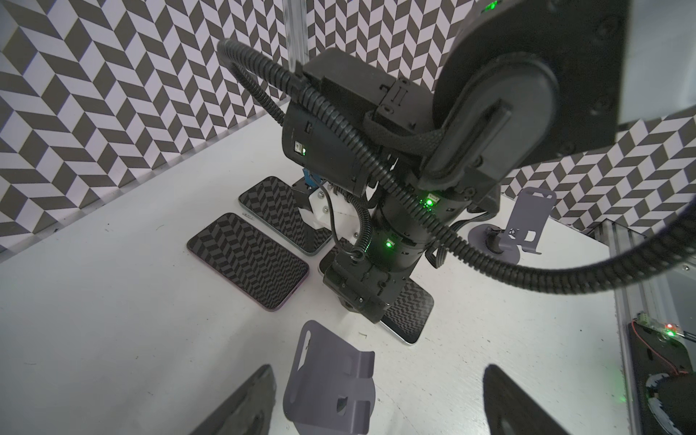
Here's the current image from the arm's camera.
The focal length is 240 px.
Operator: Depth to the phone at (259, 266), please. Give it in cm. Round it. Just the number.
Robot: 31
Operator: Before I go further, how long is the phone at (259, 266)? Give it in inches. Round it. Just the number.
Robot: 6
